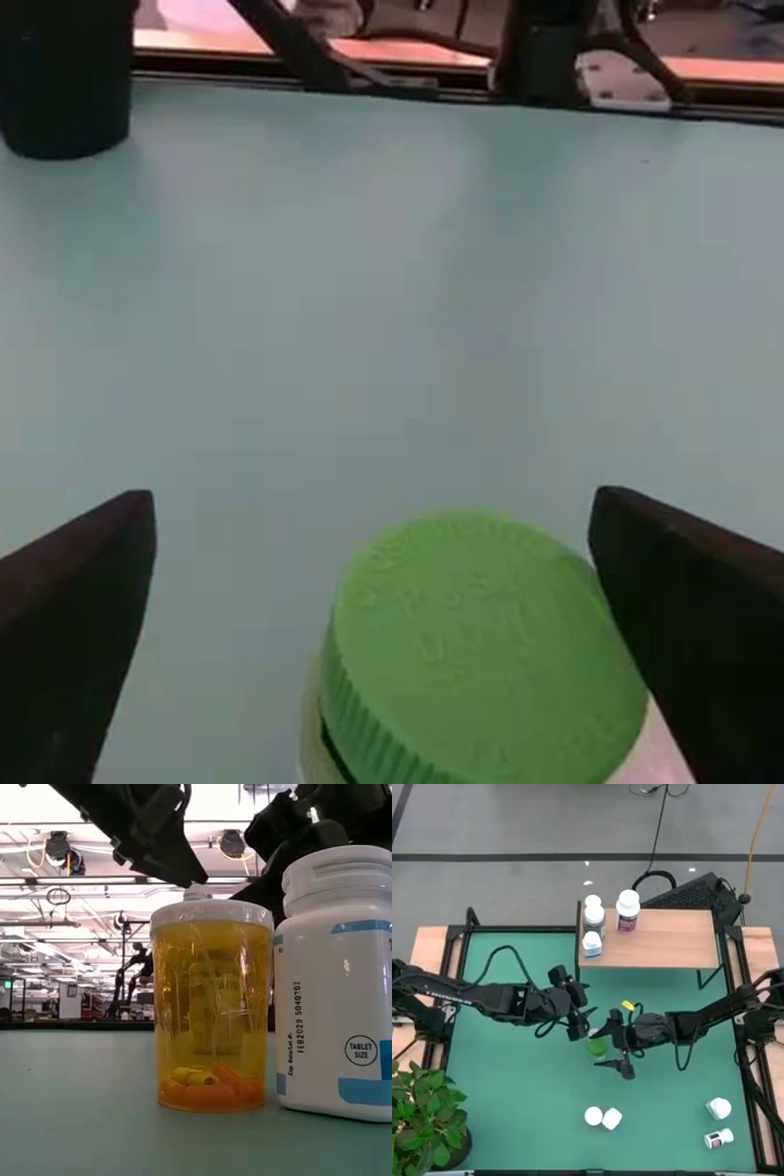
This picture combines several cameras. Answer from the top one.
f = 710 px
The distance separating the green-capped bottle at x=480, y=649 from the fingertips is 25 mm.
